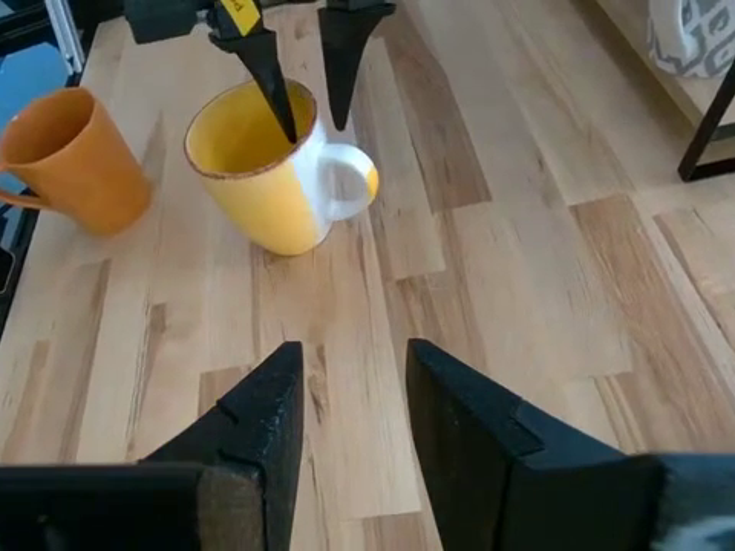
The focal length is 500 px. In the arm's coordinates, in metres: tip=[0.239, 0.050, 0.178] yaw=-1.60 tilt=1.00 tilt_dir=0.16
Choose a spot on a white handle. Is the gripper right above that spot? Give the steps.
White handle: pixel (679, 45)
Where the gripper would land: (431, 514)
Gap right in the picture ≈ 0.178 m
Gap up in the picture ≈ 0.225 m
Picture right, in the arm's axes = (cos(yaw), sin(yaw)) = (cos(-1.60), sin(-1.60)) = (-0.029, -1.000)
Picture up, in the arm's axes = (-sin(yaw), cos(yaw)) = (1.000, -0.029)
Move = gap right · picture right + gap up · picture up = 0.178 · (-0.029, -1.000) + 0.225 · (1.000, -0.029) = (0.220, -0.185) m
New position = tip + move = (0.239, 0.050) + (0.220, -0.185) = (0.459, -0.135) m
Length of the move = √(0.220² + (-0.185)²) = 0.287 m
Lined up (within 0.02 m)? 0.287 ≥ 0.02, so no
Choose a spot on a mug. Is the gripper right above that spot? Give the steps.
Mug: pixel (261, 170)
Where the gripper would land: (431, 514)
Gap right in the picture ≈ -0.065 m
Gap up in the picture ≈ 0.166 m
Picture right, in the arm's axes = (cos(yaw), sin(yaw)) = (cos(-1.60), sin(-1.60)) = (-0.029, -1.000)
Picture up, in the arm's axes = (-sin(yaw), cos(yaw)) = (1.000, -0.029)
Move = gap right · picture right + gap up · picture up = -0.065 · (-0.029, -1.000) + 0.166 · (1.000, -0.029) = (0.168, 0.060) m
New position = tip + move = (0.239, 0.050) + (0.168, 0.060) = (0.407, 0.110) m
Length of the move = √(0.168² + 0.060²) = 0.178 m
Lined up (within 0.02 m)? 0.178 ≥ 0.02, so no
